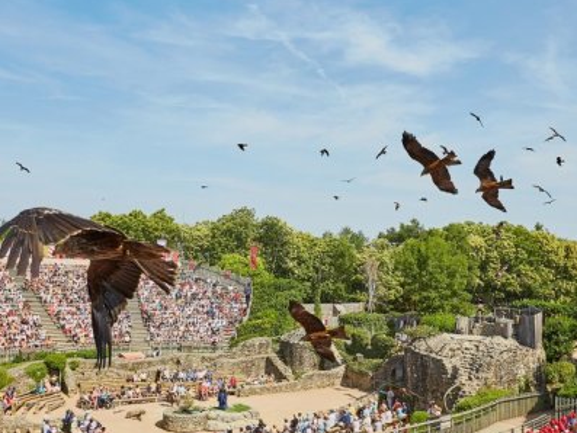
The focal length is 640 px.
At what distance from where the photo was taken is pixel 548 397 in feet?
81.7

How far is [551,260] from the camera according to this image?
5895cm

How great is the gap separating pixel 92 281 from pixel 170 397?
27195 mm

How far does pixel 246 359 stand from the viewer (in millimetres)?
35306

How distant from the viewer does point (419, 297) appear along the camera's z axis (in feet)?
157

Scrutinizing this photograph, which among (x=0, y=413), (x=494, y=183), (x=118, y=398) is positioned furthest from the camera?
(x=118, y=398)

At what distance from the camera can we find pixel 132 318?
131ft

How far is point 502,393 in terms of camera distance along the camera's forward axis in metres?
24.0

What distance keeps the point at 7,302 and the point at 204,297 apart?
1392 cm

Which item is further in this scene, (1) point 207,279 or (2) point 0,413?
(1) point 207,279

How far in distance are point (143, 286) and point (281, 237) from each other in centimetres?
2988

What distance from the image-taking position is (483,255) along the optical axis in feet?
195

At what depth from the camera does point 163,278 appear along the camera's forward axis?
3.89 m

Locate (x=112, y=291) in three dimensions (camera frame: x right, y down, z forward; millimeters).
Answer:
(-1162, 494, 4247)

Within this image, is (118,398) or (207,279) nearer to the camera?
(118,398)

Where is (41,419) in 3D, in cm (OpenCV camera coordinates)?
(-945, 775, 2480)

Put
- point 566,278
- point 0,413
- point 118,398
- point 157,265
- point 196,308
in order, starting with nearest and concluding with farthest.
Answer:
point 157,265 → point 0,413 → point 118,398 → point 196,308 → point 566,278

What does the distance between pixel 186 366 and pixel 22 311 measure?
10350 mm

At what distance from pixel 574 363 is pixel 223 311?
24727mm

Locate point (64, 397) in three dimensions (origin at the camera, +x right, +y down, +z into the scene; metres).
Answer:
(-10.08, 8.13, 29.13)

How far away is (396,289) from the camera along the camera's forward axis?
177ft

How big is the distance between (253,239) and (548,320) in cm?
4781

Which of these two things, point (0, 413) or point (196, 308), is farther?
point (196, 308)
